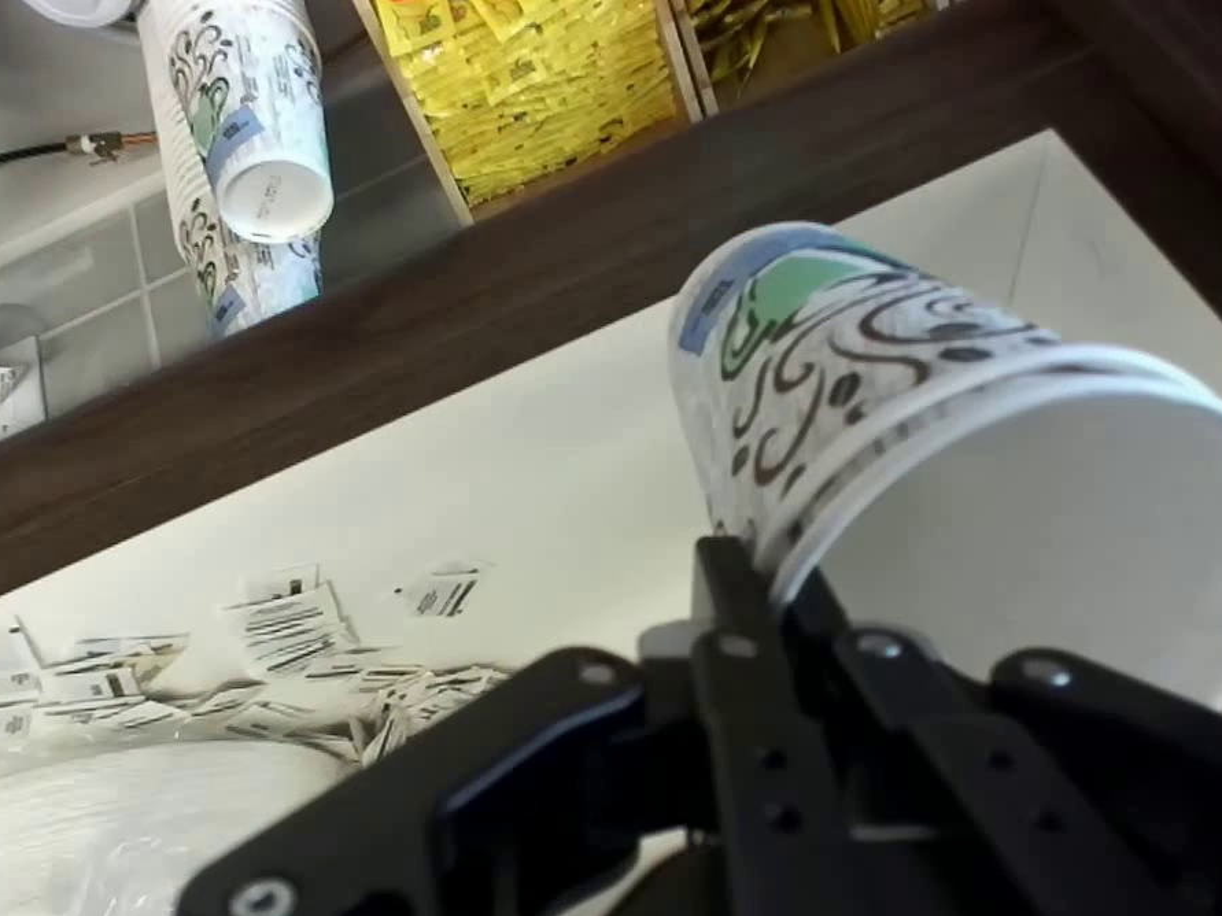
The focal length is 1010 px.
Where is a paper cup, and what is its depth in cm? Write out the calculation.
Position in the image: (243, 56)
Edge pixels: (192, 127), (322, 107)
Apparent span = √((322 − 192)² + (127 − 107)²) = 132 px
Physical span ≈ 6.9 cm
Distance = focal length × physical span ÷ apparent span = 1010 × 6.9 ÷ 132 = 52.8 cm
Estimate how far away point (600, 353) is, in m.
0.296
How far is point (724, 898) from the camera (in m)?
0.081
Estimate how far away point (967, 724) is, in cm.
10.3
